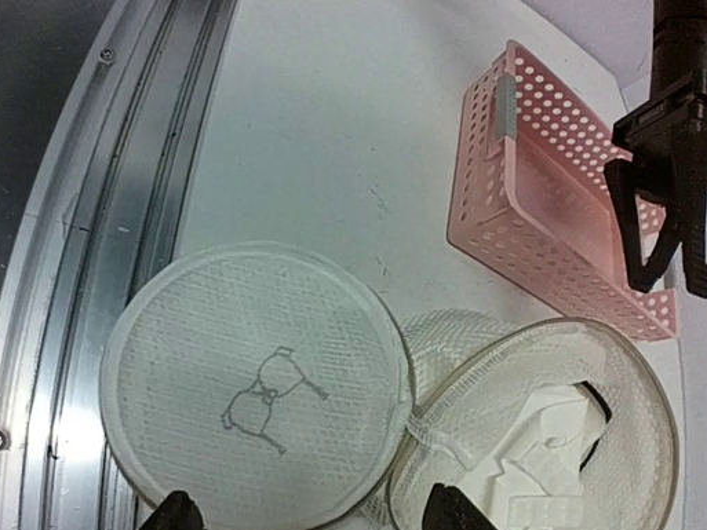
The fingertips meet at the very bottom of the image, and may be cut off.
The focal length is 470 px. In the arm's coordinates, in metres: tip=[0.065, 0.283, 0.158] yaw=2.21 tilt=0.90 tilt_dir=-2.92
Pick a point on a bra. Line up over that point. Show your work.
Bra: pixel (529, 475)
Going straight down, the gripper lands at: (177, 467)
Error right in the image ≈ 0.184 m
Error up in the image ≈ -0.014 m
Image right, in the arm's axes = (cos(yaw), sin(yaw)) = (cos(2.21), sin(2.21)) = (-0.597, 0.803)
Image up, in the arm's axes = (-sin(yaw), cos(yaw)) = (-0.803, -0.597)
Move = error right · image right + error up · image up = 0.184 · (-0.597, 0.803) + (-0.014) · (-0.803, -0.597) = (-0.099, 0.156) m
Goal = tip + move = (0.065, 0.283) + (-0.099, 0.156) = (-0.034, 0.439) m
Length of the move = √((-0.099)² + 0.156²) = 0.185 m
Lined up before moving (within 0.02 m)? 0.185 ≥ 0.02, so no
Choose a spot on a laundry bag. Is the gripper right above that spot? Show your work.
Laundry bag: pixel (254, 393)
Going straight down, the gripper lands at: (177, 467)
Error right in the image ≈ 0.038 m
Error up in the image ≈ 0.041 m
Image right, in the arm's axes = (cos(yaw), sin(yaw)) = (cos(2.21), sin(2.21)) = (-0.597, 0.803)
Image up, in the arm's axes = (-sin(yaw), cos(yaw)) = (-0.803, -0.597)
Move = error right · image right + error up · image up = 0.038 · (-0.597, 0.803) + 0.041 · (-0.803, -0.597) = (-0.056, 0.006) m
Goal = tip + move = (0.065, 0.283) + (-0.056, 0.006) = (0.009, 0.289) m
Length of the move = √((-0.056)² + 0.006²) = 0.056 m
Lined up (within 0.02 m)? 0.056 ≥ 0.02, so no
